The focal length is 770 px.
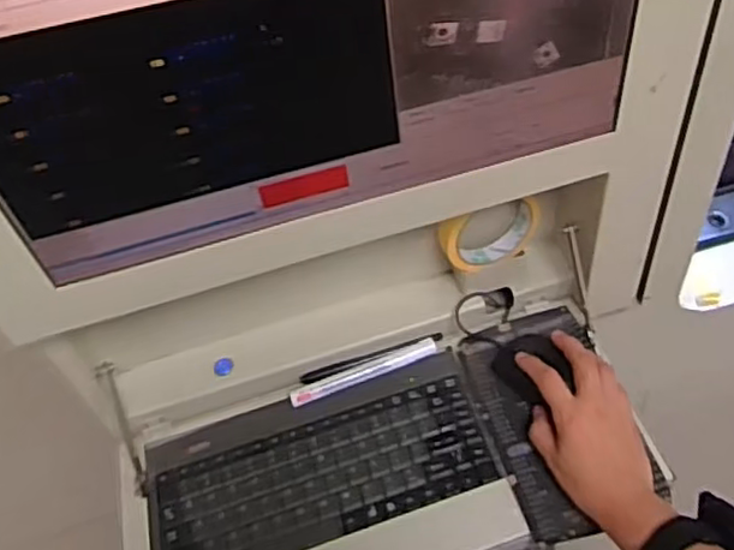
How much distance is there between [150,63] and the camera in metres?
0.412

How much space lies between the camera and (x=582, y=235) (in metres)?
0.697

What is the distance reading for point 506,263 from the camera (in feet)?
2.402

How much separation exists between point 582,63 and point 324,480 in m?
0.400

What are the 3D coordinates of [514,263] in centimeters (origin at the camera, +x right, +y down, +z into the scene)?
(14.4, -1.3, 73.9)

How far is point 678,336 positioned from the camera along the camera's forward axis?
1.766 m

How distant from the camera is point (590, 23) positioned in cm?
46.7

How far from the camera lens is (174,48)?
1.338 feet

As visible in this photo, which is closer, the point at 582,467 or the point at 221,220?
the point at 221,220

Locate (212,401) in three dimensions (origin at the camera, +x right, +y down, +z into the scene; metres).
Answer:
(-0.138, 0.111, 0.735)

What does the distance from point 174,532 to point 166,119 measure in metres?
0.367

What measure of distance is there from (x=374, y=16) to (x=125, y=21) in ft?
0.437

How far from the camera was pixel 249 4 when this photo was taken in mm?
397

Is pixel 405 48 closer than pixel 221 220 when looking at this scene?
Yes

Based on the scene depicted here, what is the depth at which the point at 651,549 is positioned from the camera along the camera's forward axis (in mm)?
555

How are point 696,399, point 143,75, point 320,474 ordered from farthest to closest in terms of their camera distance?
point 696,399 > point 320,474 > point 143,75

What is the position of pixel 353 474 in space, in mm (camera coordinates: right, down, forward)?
(-9, 163, 672)

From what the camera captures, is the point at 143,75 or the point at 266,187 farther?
the point at 266,187

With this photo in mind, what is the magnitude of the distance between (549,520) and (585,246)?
9.25 inches

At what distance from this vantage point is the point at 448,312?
2.457 feet

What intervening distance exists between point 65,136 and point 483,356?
432 millimetres

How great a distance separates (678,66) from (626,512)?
0.327 metres

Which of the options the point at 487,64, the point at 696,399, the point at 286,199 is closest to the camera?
the point at 487,64
